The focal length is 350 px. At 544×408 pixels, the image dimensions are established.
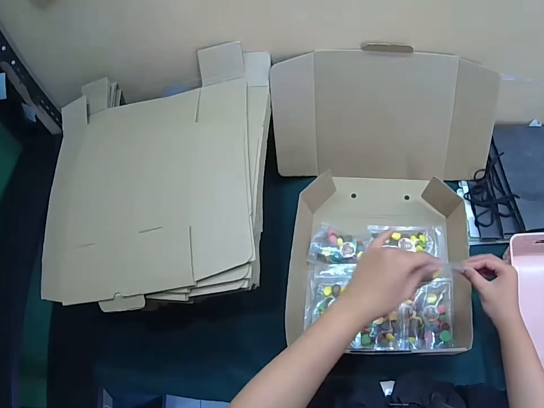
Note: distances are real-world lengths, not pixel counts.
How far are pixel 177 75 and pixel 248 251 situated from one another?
45.5cm

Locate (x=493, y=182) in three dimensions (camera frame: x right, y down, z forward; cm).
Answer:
(49.4, -5.2, 66.2)

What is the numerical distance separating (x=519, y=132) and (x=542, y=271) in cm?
38.3

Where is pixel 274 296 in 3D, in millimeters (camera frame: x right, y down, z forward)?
(0, 191, 705)

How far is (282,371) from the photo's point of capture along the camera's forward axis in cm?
36.9

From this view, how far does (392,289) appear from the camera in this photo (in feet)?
1.236

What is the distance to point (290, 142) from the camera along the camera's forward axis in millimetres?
752

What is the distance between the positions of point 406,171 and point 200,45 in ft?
1.811

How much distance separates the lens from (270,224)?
71.0 centimetres

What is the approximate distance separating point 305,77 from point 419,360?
60.6 centimetres

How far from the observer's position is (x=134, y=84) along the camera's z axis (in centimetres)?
76.6

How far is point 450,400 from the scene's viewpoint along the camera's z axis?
1.285 ft

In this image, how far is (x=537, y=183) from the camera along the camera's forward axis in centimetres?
62.0

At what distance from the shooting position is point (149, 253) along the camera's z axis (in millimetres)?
528

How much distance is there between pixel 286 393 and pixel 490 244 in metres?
0.554

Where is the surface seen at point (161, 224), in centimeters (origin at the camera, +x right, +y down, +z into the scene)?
(-18.4, 3.1, 54.5)

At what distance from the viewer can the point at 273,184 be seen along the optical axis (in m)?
0.771
